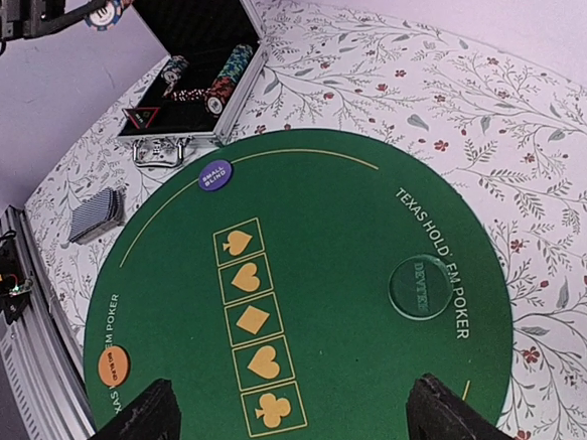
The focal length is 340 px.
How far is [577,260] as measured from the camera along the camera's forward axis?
0.839 ft

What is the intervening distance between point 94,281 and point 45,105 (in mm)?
446

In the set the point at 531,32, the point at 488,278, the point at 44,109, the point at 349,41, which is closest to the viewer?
the point at 488,278

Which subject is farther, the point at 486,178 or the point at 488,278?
the point at 486,178

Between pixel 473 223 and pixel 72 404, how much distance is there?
20.06 inches

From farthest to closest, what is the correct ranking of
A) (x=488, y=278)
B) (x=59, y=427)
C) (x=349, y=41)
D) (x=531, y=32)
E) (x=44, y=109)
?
(x=44, y=109) > (x=349, y=41) > (x=531, y=32) > (x=59, y=427) > (x=488, y=278)

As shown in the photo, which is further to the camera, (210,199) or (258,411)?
(210,199)

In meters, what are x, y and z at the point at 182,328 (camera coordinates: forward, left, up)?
(0.339, 0.117, -0.115)

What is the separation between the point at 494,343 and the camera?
0.25 m

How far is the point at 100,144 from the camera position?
1.863ft

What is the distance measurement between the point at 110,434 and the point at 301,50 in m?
0.57

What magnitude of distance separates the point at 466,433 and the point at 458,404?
0.040 feet

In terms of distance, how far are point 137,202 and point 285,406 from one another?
1.112ft

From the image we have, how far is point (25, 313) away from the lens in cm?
42.3

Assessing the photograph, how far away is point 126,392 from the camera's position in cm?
31.8

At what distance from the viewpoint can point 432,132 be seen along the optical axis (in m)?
0.37

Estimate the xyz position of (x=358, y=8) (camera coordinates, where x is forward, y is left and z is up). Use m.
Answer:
(0.546, -0.122, 0.391)

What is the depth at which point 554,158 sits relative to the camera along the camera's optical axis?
1.019 ft

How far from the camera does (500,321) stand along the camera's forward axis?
0.26 m

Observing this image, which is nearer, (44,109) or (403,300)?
(403,300)

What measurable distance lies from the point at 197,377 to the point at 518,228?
1.153ft

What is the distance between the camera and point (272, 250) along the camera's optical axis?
1.165 feet

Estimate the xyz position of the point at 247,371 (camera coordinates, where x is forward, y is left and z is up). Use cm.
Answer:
(30.0, 4.3, -14.2)
